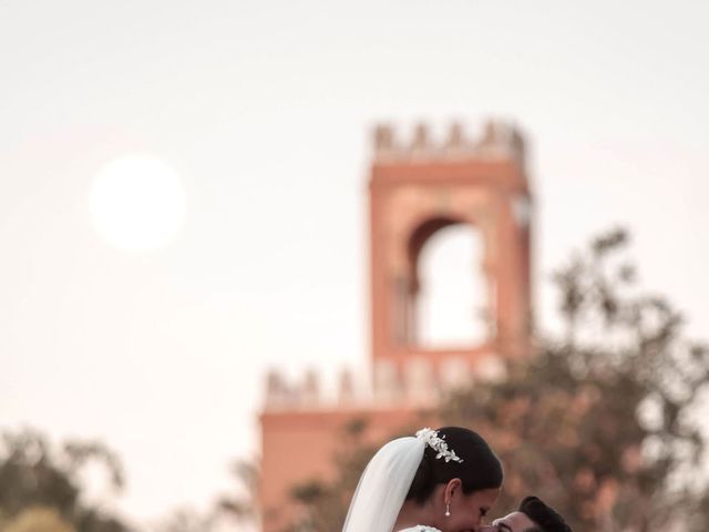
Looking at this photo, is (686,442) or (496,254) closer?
(686,442)

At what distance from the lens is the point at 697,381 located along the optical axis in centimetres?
2444

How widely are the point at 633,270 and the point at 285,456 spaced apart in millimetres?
14412

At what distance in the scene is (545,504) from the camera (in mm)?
4574

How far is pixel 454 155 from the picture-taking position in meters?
42.6

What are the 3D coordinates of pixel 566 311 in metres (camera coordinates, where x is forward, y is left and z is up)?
(25.16, -2.35, -0.51)

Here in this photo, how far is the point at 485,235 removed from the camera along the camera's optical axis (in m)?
42.8

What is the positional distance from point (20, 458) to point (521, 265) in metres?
14.9

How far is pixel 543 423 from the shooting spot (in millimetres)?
26109

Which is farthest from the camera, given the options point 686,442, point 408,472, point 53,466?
point 53,466

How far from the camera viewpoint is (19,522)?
83.8 ft

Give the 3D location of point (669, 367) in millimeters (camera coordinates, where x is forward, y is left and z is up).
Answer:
(24781, -3439, -1106)

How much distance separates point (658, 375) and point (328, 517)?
6.82 m

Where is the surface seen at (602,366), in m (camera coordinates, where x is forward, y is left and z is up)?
(25.41, -2.77, -1.12)

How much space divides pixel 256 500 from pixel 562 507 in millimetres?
15429

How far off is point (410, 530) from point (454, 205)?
3818 cm

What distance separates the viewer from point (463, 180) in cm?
4281

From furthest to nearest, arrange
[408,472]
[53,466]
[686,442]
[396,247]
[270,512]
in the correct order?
[396,247]
[270,512]
[53,466]
[686,442]
[408,472]

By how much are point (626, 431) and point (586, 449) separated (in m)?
0.63

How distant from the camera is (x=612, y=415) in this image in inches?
998

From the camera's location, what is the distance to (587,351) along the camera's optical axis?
25.5m

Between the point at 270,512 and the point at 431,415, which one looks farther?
the point at 270,512

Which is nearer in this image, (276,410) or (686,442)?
(686,442)
